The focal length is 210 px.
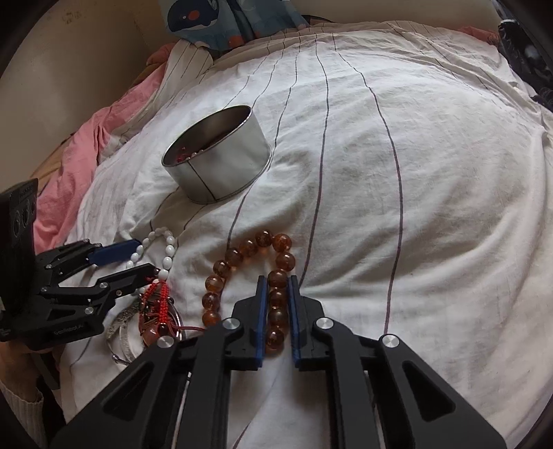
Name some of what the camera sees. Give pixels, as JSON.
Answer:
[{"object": "amber bracelet", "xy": [249, 276]}]

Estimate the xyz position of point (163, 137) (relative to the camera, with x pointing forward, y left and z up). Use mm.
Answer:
(281, 182, 151)

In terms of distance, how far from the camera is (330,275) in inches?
4.38

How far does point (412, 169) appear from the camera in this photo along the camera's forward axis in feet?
0.38

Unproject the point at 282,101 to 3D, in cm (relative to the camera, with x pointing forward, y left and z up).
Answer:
(24.7, -0.6, 17.5)

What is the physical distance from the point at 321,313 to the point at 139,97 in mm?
686

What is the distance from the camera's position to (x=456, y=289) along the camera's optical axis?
0.08 m

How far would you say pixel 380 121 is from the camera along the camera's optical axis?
0.500ft

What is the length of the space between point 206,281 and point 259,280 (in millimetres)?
38

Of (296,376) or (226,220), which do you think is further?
(226,220)

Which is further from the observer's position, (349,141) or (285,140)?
(285,140)

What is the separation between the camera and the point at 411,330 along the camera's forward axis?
78mm

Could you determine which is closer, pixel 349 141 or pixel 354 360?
pixel 354 360

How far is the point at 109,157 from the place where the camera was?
0.41m

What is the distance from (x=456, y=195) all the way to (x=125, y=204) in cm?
29.4

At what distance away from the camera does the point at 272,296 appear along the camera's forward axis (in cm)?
11.0

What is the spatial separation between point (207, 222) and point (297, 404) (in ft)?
0.42

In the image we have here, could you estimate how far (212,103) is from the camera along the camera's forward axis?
0.33 m
